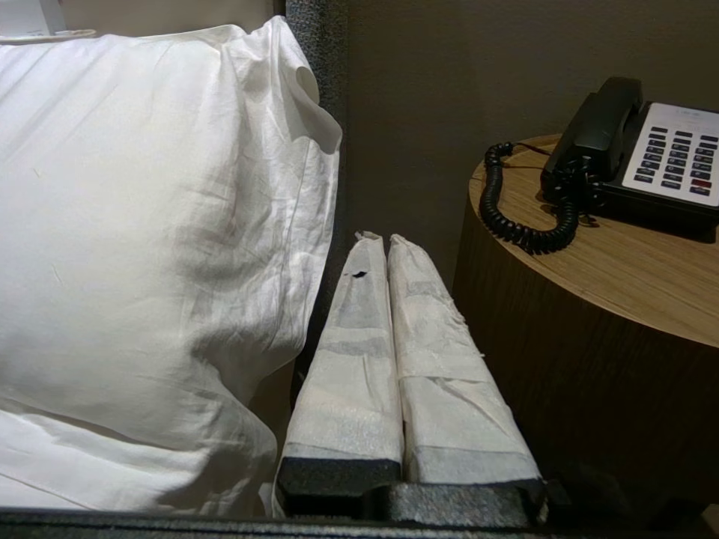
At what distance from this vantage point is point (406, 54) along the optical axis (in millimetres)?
690

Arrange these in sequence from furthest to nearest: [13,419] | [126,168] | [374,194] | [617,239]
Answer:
[374,194] → [617,239] → [126,168] → [13,419]

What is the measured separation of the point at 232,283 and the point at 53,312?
0.378ft

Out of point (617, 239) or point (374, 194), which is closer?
point (617, 239)

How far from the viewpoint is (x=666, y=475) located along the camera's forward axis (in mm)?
394

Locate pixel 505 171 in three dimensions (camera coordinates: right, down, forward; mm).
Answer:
(165, -110, 550)

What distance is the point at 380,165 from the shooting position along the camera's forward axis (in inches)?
31.35

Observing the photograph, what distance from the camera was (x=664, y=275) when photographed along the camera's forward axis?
0.393 meters

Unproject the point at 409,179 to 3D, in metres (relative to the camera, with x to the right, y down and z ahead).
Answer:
(0.084, -0.149, 0.808)

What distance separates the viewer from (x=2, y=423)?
0.264 m

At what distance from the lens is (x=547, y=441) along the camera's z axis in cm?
44.7

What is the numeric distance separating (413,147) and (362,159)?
0.269 ft

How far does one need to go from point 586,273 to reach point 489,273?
3.21 inches

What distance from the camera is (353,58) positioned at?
2.292ft

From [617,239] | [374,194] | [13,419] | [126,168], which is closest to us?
[13,419]

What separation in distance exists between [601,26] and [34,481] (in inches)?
30.21

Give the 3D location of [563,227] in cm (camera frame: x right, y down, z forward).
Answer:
(17.7, -3.6, 42.7)

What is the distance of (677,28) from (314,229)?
0.567 m

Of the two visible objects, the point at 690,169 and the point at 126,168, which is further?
the point at 690,169

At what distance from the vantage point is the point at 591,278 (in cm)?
38.8

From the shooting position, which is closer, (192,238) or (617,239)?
(192,238)

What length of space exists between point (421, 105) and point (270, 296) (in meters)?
0.474

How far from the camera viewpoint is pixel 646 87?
691 mm
